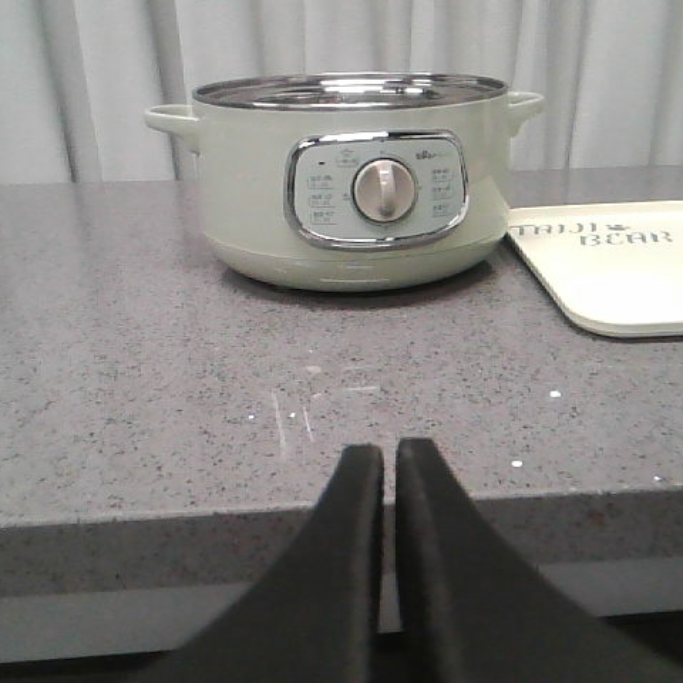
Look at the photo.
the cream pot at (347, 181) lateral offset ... 0.6 in to the left
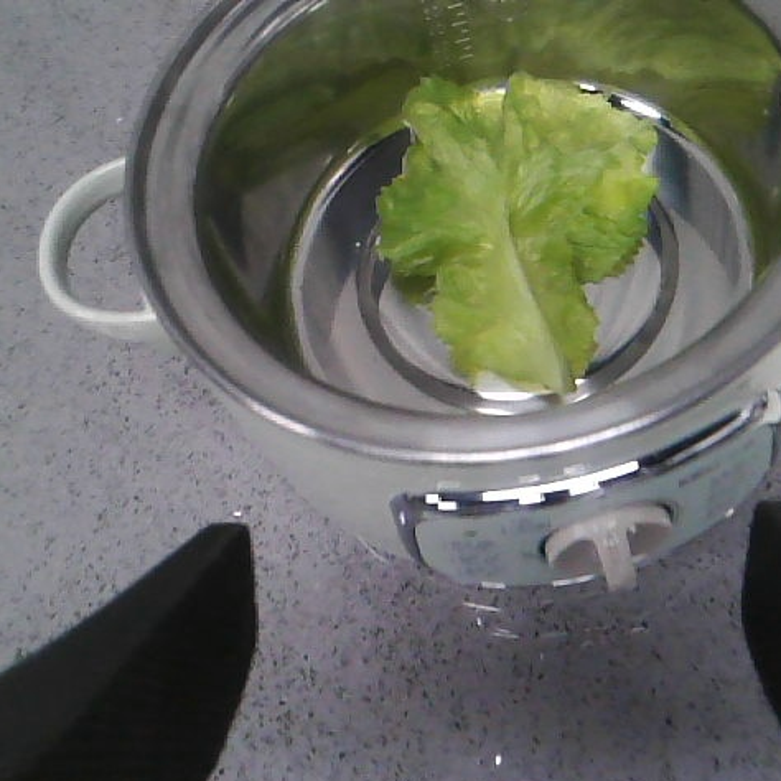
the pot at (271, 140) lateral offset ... 3.3 in to the left
